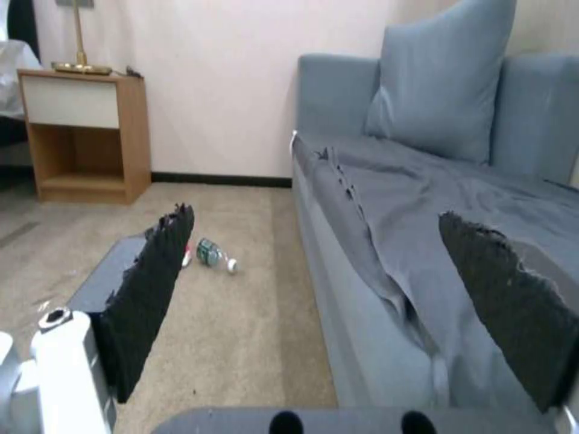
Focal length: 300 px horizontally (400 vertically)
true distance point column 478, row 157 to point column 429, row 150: 0.17 m
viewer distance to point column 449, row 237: 0.12 m
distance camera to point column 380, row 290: 0.38 m
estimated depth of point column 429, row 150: 1.16 m
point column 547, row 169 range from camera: 0.90 m
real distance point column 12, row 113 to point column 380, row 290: 1.64 m
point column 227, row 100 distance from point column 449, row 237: 1.67 m
